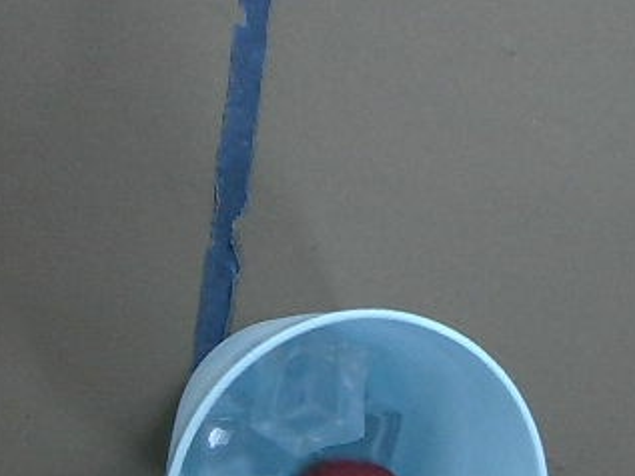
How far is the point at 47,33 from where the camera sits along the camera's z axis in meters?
0.246

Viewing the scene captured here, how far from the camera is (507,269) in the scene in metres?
0.277

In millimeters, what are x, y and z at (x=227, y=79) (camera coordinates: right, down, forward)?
(-25, -44, 257)

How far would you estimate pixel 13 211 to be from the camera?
0.805ft

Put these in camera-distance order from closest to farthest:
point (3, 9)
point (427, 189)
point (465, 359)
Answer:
point (465, 359)
point (3, 9)
point (427, 189)

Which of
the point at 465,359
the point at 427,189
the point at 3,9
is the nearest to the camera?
the point at 465,359

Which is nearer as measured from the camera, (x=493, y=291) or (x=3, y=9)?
(x=3, y=9)

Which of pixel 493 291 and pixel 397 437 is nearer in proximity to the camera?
pixel 397 437

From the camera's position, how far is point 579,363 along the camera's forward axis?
28.3 centimetres

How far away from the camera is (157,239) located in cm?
25.3

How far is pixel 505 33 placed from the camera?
27.5 centimetres

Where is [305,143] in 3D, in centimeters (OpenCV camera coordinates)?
(-0.3, -2.7, 26.2)

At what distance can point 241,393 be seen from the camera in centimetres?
24.6

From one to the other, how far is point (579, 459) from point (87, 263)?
15.5 cm

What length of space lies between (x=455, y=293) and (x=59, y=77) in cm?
12.6

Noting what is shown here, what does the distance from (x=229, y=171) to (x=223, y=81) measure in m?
0.025

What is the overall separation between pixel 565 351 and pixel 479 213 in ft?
0.164

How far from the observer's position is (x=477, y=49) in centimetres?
27.3

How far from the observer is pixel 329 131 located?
26.3cm

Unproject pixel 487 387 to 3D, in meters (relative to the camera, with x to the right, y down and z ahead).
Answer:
(0.035, 0.031, 0.196)

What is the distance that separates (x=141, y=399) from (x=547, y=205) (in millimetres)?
129

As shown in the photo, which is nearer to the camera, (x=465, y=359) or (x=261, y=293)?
(x=465, y=359)
